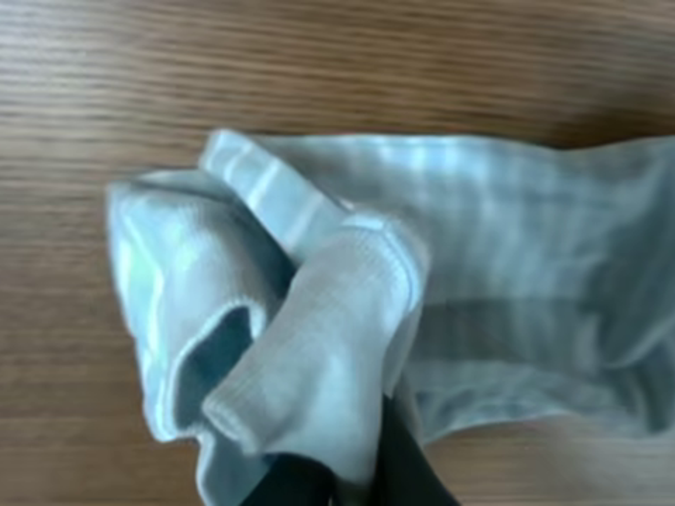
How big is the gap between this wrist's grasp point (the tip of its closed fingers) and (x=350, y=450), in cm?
2.4

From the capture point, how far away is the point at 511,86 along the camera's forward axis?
13.5cm

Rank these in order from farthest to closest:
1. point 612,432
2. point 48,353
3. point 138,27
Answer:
point 612,432 > point 48,353 > point 138,27

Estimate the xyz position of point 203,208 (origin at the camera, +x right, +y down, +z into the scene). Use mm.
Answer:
(-36, -12, 125)

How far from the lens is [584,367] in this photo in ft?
0.513

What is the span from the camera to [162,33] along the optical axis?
0.124 m

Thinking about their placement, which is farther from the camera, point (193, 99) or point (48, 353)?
point (48, 353)

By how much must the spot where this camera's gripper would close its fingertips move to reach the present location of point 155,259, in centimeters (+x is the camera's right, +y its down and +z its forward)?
(-5.4, -3.2, 3.4)

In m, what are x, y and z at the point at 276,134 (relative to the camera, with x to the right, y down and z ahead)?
(-0.018, -0.035, 0.135)

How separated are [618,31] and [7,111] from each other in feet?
0.579

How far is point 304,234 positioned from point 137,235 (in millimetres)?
50

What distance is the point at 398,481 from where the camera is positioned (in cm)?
6.0

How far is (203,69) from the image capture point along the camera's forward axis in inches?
5.04

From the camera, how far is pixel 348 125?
13.6cm

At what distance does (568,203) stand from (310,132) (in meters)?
0.086

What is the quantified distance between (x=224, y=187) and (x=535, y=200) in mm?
96

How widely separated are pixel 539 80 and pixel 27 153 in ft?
0.494

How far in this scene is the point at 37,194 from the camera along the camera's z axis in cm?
13.6

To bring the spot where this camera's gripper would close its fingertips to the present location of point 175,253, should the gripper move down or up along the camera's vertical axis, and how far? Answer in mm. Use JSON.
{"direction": "up", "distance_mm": 34}

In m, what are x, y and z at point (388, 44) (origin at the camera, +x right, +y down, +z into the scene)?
(0.015, -0.059, 0.129)

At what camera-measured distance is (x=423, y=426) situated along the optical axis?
0.166 metres

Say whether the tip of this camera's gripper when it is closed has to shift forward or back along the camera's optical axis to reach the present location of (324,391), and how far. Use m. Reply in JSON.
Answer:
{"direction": "back", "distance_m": 0.021}

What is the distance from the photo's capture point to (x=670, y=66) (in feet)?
0.446

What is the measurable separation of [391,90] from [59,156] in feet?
0.319

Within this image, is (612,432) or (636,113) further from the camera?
(612,432)

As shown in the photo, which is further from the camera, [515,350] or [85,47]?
[515,350]

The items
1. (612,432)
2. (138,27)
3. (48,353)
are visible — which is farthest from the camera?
(612,432)
